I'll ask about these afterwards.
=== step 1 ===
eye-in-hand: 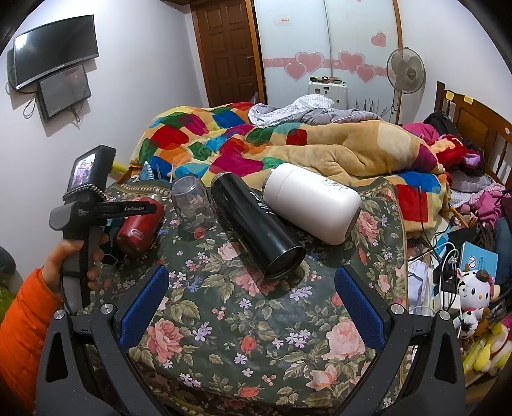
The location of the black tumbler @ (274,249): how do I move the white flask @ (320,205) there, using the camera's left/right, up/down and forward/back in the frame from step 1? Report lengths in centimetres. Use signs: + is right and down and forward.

[-6, 5, -2]

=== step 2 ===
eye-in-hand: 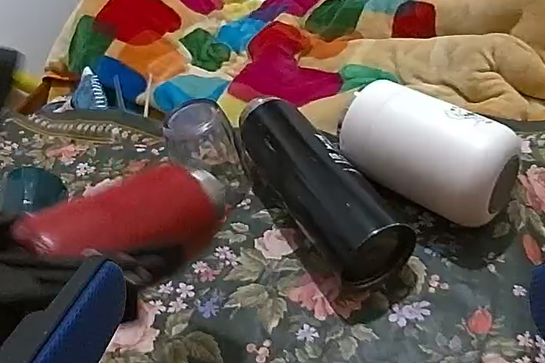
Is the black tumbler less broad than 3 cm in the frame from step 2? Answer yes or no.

no

